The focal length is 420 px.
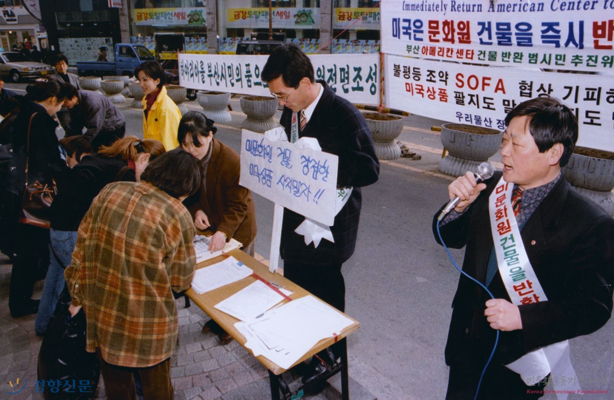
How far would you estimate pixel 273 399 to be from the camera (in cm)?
234

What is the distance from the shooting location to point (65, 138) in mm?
3592

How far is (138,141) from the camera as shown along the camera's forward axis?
3.00m

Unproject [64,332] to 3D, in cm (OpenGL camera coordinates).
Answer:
(-142, -77, -247)

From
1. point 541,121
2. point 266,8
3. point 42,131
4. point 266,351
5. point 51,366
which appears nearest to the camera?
point 541,121

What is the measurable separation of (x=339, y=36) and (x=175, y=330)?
24648 mm

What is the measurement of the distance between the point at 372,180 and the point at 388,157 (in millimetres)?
6424

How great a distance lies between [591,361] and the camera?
129 inches

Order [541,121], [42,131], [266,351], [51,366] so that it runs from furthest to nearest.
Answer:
[42,131]
[51,366]
[266,351]
[541,121]

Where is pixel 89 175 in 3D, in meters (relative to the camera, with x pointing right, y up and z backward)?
(-1.38, 0.16, -2.69)

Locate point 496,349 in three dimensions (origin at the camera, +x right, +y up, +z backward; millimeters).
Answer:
(844, -668, -1884)

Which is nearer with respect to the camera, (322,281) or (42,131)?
(322,281)

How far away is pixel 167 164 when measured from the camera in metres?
2.08

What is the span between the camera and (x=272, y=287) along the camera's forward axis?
2.57m

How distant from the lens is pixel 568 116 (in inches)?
64.4

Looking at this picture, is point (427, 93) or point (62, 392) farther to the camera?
point (427, 93)

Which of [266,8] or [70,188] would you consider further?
[266,8]

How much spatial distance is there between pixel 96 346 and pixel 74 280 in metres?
0.37

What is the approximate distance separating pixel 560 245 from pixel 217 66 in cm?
393

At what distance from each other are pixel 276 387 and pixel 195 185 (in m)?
1.18

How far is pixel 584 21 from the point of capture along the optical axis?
317 centimetres

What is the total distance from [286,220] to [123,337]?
116cm

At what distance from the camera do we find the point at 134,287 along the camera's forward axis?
6.61ft
